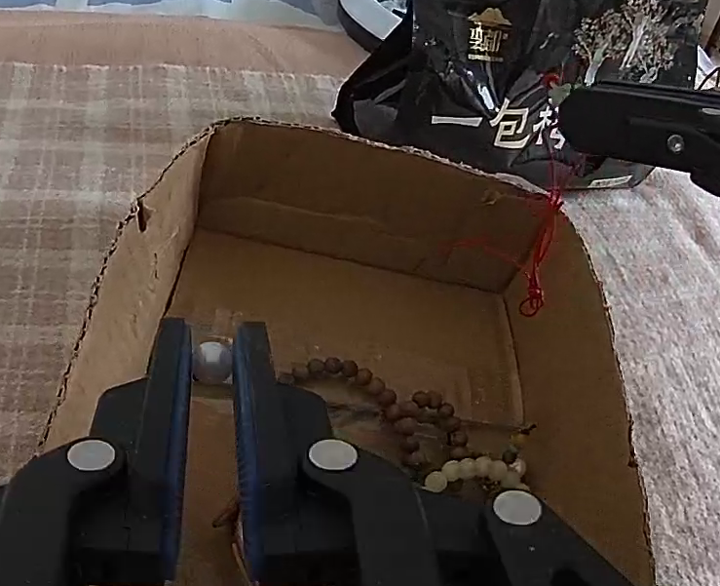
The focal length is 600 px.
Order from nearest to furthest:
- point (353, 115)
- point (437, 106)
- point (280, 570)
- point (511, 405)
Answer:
point (280, 570), point (511, 405), point (437, 106), point (353, 115)

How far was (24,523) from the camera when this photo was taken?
6.1cm

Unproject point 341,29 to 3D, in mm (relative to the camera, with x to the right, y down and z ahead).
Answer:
(-9, -213, 459)

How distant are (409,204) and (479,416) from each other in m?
0.096

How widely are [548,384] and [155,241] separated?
6.61 inches

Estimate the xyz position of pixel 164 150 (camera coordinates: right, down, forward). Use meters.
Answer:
(-0.104, -0.075, 0.302)

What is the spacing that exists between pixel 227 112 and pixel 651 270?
28.3 centimetres

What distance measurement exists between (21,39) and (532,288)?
1.130ft

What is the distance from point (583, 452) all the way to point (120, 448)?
0.179 meters

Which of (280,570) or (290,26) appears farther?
(290,26)

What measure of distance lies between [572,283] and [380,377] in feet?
0.290

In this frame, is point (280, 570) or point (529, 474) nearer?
point (280, 570)

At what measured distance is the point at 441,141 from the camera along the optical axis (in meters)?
0.299

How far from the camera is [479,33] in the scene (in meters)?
0.274

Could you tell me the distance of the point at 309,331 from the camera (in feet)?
0.821

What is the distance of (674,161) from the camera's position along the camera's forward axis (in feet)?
0.482

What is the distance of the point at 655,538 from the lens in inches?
9.31

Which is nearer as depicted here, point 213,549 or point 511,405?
point 213,549

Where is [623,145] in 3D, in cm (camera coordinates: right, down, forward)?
(7.7, -3.7, 15.7)

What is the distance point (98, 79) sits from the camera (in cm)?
32.3

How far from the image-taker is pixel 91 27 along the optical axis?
0.351 m

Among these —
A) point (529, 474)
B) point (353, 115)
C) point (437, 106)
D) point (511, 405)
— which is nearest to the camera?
point (529, 474)

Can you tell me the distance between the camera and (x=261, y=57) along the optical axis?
15.01 inches
